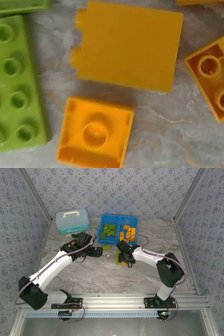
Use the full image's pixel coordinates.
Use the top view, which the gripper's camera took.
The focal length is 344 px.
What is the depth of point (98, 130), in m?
0.16
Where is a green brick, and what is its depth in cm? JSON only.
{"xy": [5, 85], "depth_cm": 16.5}
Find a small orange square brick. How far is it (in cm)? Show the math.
Position in the image: (94, 134)
Endpoints: (61, 128), (128, 143)
Size in the image = √((128 − 61)² + (143 − 128)²) = 69 px
Physical size ≈ 3.2 cm
Distance = focal length × physical size ÷ size in the image = 344 × 3.2 ÷ 69 = 16.0 cm
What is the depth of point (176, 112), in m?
0.17
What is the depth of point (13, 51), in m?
0.16
